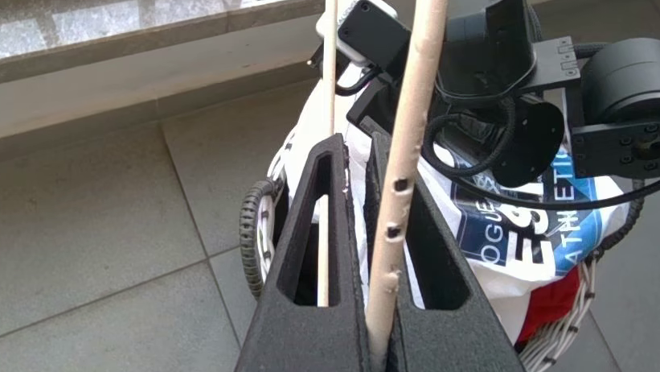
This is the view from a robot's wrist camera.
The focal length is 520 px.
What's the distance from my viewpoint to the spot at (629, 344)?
About 99 cm.
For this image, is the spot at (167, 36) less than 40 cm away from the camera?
No.
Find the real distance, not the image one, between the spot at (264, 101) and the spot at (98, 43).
About 38 cm.
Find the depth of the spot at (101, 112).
About 75 cm.
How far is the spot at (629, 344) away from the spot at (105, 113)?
About 100 cm.
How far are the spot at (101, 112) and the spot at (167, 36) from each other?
About 21 cm.
